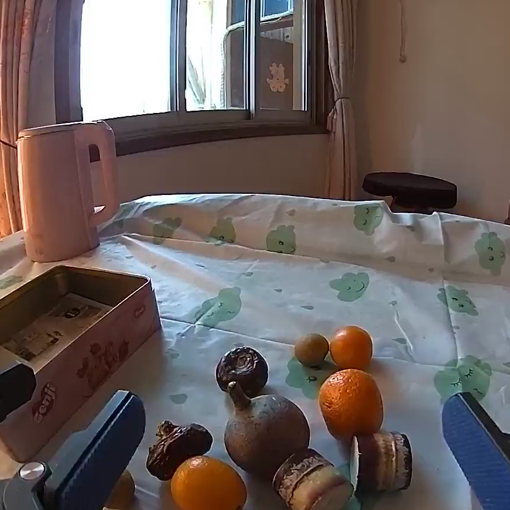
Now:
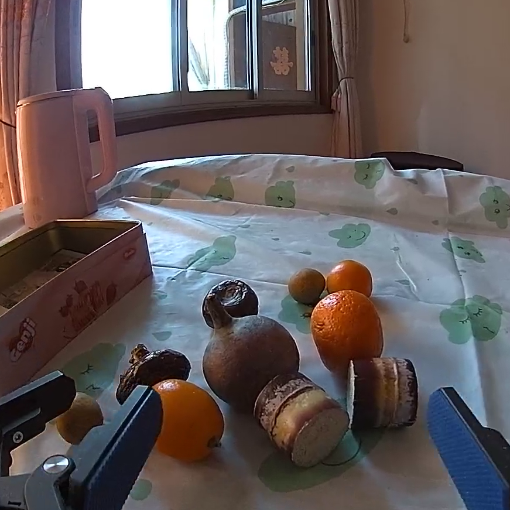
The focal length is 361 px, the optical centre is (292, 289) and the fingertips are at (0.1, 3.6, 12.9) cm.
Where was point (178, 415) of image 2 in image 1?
[207, 487]
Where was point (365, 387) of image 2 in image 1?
[367, 462]
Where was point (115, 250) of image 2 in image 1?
[126, 310]
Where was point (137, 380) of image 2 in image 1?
[167, 457]
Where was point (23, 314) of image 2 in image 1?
[44, 380]
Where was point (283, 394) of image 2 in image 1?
[299, 472]
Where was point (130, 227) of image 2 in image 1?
[139, 284]
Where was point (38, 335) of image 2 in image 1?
[57, 398]
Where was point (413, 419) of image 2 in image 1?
[407, 485]
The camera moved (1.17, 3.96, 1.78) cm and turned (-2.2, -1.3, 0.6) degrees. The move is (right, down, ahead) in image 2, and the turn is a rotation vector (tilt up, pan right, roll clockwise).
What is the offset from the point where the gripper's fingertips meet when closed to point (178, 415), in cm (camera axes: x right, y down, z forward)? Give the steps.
In image 1: (207, 487)
Lens distortion: too large to triangulate
Depth by eye ≈ 13.8 cm
Right of the camera ≈ -4.7 cm
Down from the camera ≈ 5.2 cm
From the fingertips = (right, down, depth) − fingertips = (-4.7, 5.2, 13.8) − (0.1, 3.6, 12.9) = (-4.8, 1.6, 0.9) cm
Between the fingers? maybe
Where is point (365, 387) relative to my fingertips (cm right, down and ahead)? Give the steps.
In image 1: (367, 462)
Lens distortion: too large to triangulate
Depth by eye ≈ 15.0 cm
Right of the camera ≈ 3.2 cm
Down from the camera ≈ 4.2 cm
From the fingertips = (right, down, depth) − fingertips = (3.2, 4.2, 15.0) − (0.1, 3.6, 12.9) = (3.1, 0.6, 2.1) cm
Between the fingers? no
